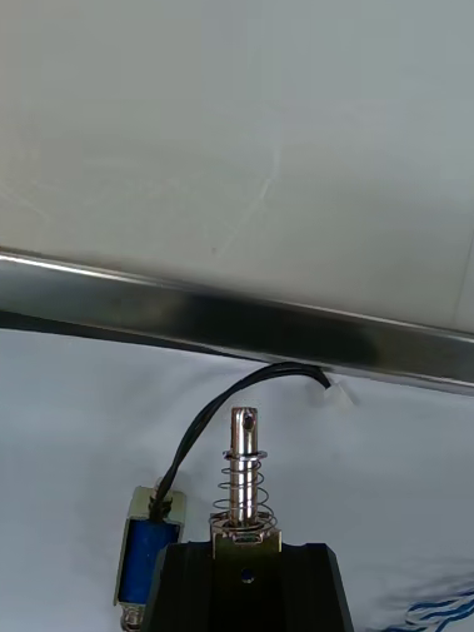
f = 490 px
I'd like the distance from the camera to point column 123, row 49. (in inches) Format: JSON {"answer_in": 4.5}
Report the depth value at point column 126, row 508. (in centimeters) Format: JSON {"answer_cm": 14.0}
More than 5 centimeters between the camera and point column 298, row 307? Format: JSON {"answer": true}
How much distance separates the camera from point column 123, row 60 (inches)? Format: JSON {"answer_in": 4.5}
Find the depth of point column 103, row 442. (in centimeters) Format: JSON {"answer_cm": 13.4}
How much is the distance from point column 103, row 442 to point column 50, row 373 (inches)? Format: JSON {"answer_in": 0.9}
